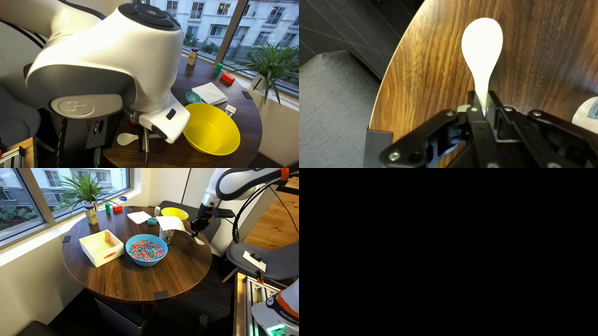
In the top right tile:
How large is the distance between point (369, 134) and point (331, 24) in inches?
43.84

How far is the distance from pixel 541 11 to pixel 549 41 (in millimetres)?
34

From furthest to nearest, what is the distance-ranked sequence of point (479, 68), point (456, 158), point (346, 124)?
point (346, 124)
point (479, 68)
point (456, 158)

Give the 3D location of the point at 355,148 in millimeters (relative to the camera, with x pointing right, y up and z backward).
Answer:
(-490, -329, -889)

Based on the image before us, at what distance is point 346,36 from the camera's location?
1.05 meters

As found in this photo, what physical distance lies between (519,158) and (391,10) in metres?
1.14

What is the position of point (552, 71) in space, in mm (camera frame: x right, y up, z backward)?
(117, 15, -196)

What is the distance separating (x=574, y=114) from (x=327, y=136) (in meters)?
1.01

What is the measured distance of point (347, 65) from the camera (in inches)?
35.04

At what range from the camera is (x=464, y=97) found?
18.8cm

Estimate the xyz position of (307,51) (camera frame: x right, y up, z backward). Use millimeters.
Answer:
(-874, 206, -1051)

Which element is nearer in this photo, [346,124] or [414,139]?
[414,139]

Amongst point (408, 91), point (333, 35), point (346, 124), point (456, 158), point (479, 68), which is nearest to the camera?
point (456, 158)

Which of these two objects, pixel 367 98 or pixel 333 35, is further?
pixel 333 35

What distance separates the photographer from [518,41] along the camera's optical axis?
0.18m

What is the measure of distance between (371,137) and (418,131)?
4.40 inches

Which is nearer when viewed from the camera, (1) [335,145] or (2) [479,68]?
(2) [479,68]

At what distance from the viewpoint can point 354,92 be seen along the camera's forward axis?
843 mm

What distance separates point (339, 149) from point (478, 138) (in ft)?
3.37

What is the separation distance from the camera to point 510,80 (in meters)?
0.19

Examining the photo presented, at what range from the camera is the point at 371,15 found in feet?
3.38

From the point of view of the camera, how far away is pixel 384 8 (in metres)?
1.02

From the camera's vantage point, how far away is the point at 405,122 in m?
0.19
